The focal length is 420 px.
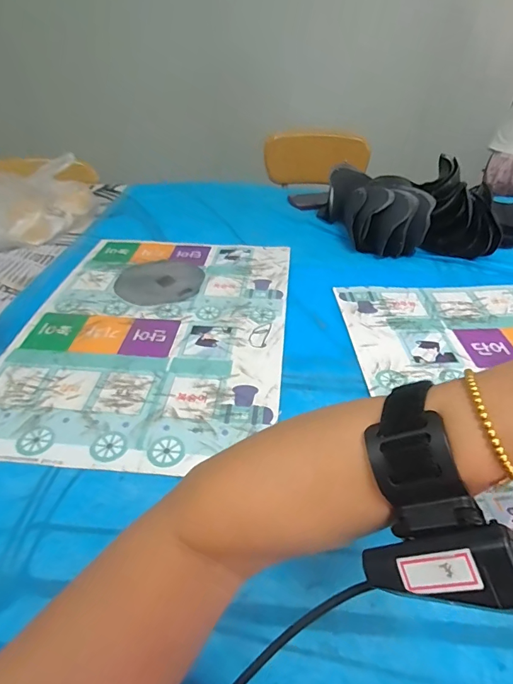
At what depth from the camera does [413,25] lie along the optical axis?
204.1cm

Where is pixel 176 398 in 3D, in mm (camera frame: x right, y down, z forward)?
(-100, 70, 516)

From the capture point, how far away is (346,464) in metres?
0.199

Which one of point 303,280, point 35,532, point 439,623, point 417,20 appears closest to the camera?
point 439,623

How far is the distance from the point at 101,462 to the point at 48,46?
1.401 m

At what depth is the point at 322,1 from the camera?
6.521 feet

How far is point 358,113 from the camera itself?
228.0 cm

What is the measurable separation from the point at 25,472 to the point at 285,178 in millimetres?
1394

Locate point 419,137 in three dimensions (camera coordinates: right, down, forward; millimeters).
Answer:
(890, -1118, 2307)

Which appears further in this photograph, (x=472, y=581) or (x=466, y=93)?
(x=466, y=93)

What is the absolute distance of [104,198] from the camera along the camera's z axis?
42.24 inches

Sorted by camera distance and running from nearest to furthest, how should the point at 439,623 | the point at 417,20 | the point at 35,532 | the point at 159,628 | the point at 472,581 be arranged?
1. the point at 472,581
2. the point at 159,628
3. the point at 439,623
4. the point at 35,532
5. the point at 417,20

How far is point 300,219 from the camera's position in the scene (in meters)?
0.973

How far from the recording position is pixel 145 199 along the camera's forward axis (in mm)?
1093

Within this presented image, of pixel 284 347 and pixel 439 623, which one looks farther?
pixel 284 347

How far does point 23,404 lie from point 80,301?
229 millimetres

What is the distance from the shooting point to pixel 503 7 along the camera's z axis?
191.6cm

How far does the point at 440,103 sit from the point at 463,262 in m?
1.863

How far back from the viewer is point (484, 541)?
16.9 cm

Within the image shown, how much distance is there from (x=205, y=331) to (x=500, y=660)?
48.2 centimetres

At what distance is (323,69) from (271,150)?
1048 mm

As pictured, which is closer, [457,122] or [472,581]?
[472,581]

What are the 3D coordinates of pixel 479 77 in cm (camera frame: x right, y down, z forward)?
(110.7, -130.7, 209.8)
